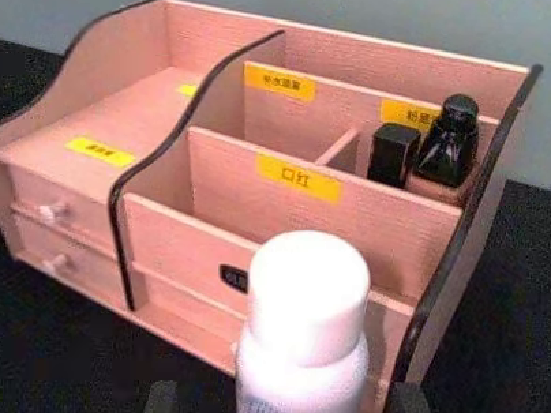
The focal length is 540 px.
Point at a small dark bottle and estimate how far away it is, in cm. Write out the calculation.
Pixel: (448, 151)
Edges: (438, 182), (467, 95)
Apparent span = √((467 − 438)² + (182 − 95)²) = 92 px
True span ≈ 4.2 cm
Depth = focal length × true span / apparent span = 540 × 4.2 / 92 = 24.7 cm
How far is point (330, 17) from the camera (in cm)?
47.9
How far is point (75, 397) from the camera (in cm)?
28.8
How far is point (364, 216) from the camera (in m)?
0.27
